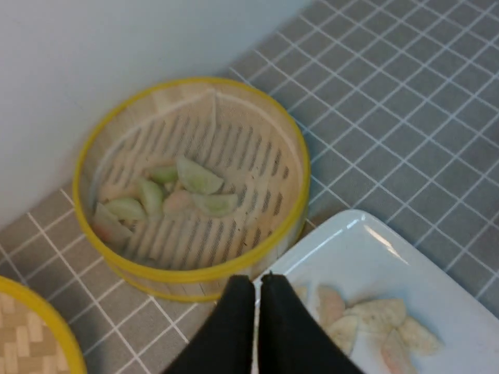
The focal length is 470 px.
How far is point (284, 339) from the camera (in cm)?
8.4
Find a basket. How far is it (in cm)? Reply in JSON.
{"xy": [207, 120], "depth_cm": 57.5}
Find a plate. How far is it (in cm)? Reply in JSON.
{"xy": [352, 256], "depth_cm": 51.0}
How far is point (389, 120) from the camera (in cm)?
63.0
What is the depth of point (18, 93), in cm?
47.2
